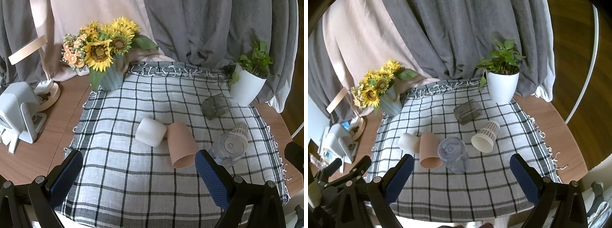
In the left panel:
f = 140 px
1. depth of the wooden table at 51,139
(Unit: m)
About 0.394 m from the camera.
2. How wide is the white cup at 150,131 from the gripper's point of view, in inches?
I'd put it at 2.7 in.
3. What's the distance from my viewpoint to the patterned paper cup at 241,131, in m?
I'd estimate 0.296 m.
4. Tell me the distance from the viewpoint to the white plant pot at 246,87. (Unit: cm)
The depth is 38.0 cm.
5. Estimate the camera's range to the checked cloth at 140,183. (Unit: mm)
Approximately 293 mm.
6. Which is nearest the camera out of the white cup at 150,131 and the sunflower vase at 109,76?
The white cup, it seems.
